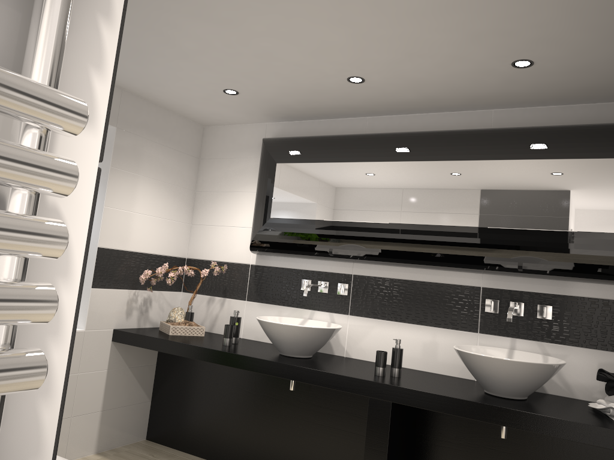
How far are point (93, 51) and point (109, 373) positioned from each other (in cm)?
380

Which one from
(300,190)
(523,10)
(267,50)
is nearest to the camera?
(523,10)

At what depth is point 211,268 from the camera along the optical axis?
408 centimetres

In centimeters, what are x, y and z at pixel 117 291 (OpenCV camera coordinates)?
(-134, 56, 376)

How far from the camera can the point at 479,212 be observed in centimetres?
306

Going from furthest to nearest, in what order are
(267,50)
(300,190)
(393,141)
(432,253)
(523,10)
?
1. (300,190)
2. (393,141)
3. (432,253)
4. (267,50)
5. (523,10)

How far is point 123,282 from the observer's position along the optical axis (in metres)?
3.81

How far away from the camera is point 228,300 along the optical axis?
412 cm

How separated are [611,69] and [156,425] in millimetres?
3788

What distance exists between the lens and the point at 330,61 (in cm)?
291

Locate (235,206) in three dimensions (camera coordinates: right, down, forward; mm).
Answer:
(-565, -45, 4224)

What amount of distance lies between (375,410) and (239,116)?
2401 millimetres

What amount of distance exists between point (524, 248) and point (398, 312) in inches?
36.3

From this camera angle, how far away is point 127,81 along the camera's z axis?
3.59 metres

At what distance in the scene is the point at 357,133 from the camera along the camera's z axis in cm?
381

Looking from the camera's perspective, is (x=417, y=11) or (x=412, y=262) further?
(x=412, y=262)

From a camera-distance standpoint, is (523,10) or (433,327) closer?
(523,10)

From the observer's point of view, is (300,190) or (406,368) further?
(300,190)

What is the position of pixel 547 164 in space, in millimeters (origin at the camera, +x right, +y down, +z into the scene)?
(1325, -265, 2924)

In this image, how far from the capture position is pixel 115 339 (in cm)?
372

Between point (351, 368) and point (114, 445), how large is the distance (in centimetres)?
191

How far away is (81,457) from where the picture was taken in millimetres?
3552

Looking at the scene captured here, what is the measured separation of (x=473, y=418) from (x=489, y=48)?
1775 millimetres
